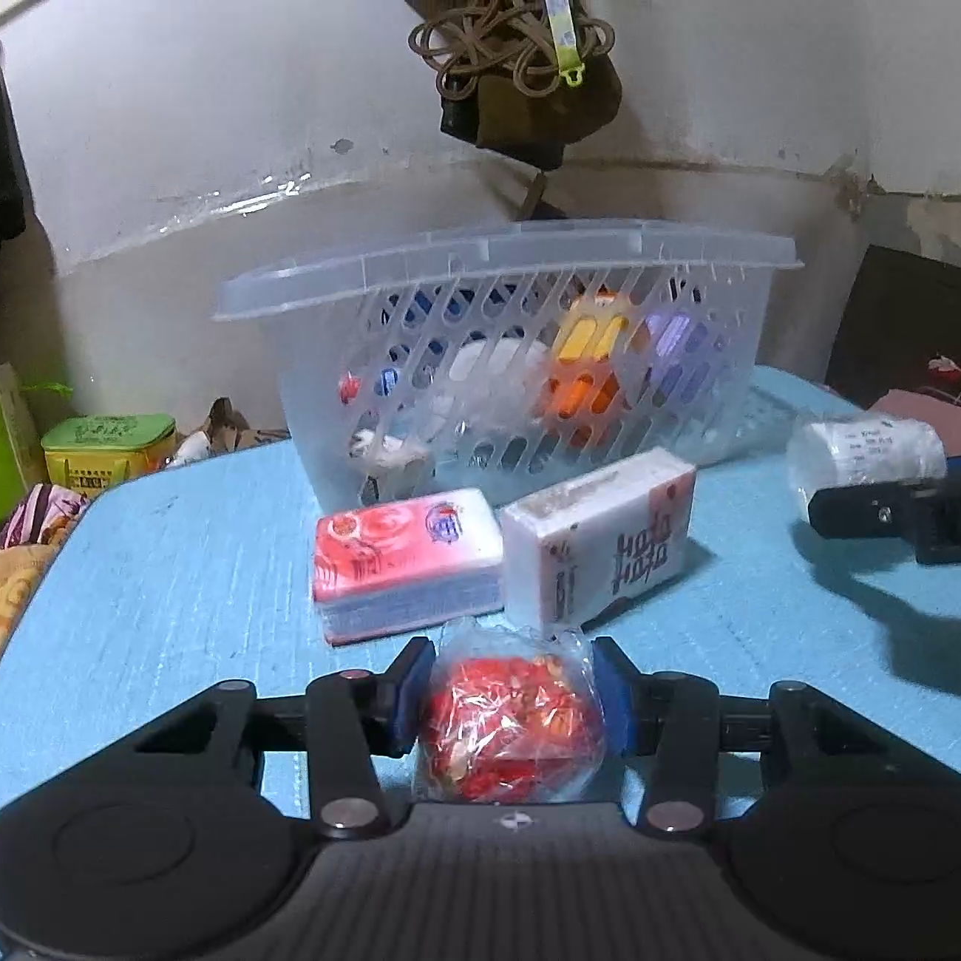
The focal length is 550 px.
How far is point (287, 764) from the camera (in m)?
0.15
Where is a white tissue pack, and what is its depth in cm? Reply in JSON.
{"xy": [608, 542], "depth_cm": 17.2}
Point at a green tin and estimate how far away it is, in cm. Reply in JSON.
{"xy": [105, 443], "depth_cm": 78.6}
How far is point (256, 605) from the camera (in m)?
0.22
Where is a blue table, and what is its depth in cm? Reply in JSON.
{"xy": [164, 592], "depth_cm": 22.7}
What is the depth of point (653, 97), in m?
0.80
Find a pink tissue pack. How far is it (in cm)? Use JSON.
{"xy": [404, 559], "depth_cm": 19.1}
